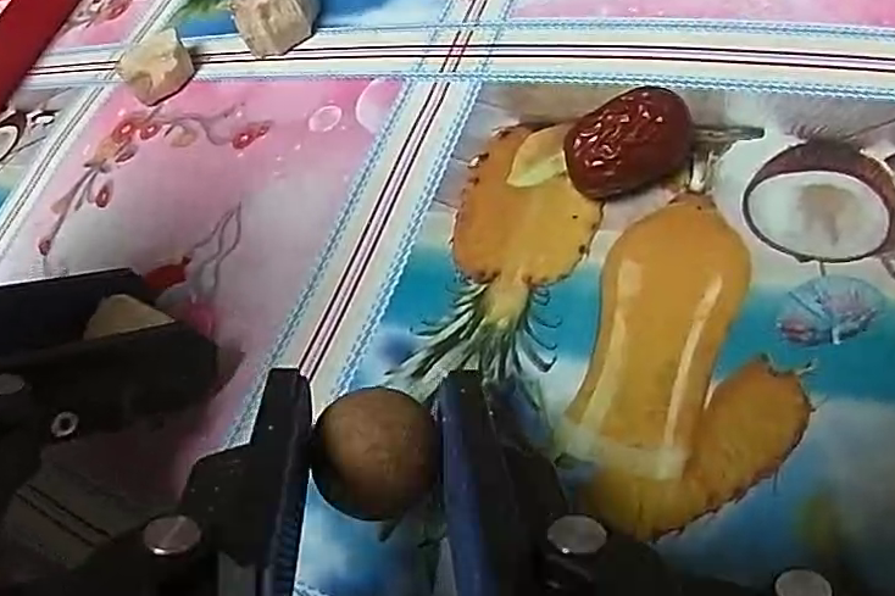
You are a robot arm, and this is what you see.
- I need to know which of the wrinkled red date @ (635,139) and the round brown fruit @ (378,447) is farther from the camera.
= wrinkled red date
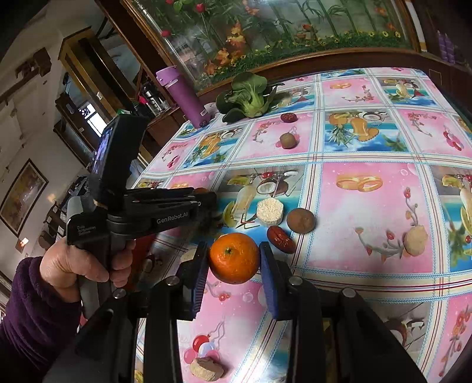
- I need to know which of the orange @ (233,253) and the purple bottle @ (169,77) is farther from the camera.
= purple bottle
